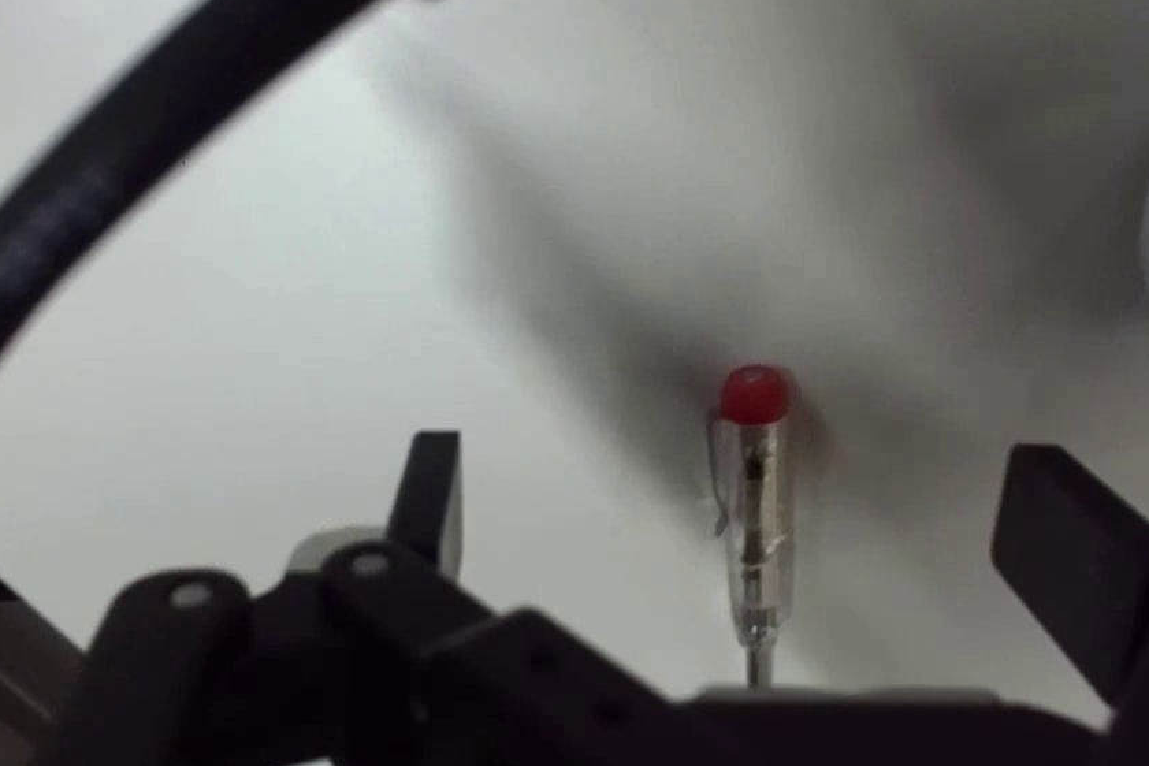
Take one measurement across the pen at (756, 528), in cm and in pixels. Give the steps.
Real size ≈ 1.9 cm
Edge pixels: (716, 528), (793, 528)
Size in the image = 793 - 716 = 77 px
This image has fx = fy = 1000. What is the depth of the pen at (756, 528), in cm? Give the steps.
Distance = focal length · real size / size in the image = 1000 · 1.9 / 77 = 24.7 cm
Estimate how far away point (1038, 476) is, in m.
0.148
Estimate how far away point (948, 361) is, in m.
0.240
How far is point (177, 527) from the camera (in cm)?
26.7
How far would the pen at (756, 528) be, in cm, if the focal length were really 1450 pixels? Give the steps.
Distance = focal length · real size / size in the image = 1450 · 1.9 / 77 = 35.8 cm
